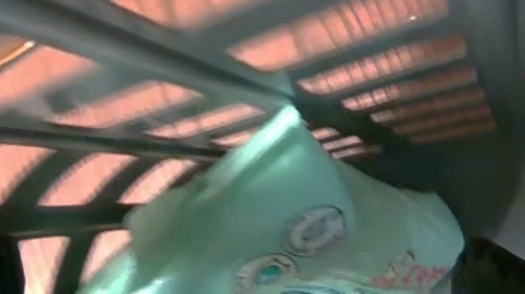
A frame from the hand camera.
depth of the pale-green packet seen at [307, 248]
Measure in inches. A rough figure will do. 4in
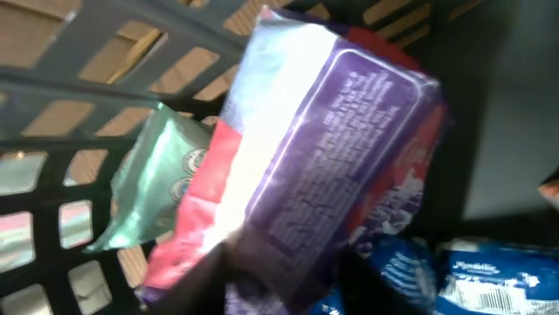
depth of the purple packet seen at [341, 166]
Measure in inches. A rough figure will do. 3in
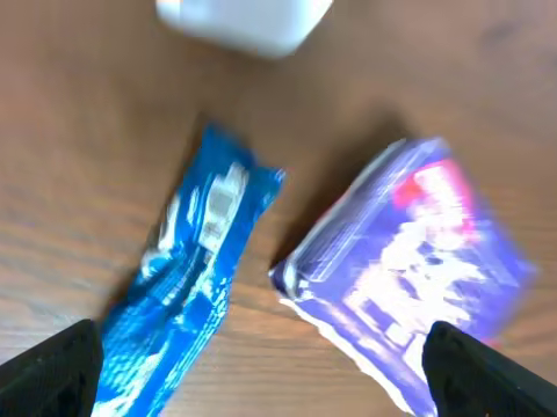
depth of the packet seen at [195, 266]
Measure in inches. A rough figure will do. 8in
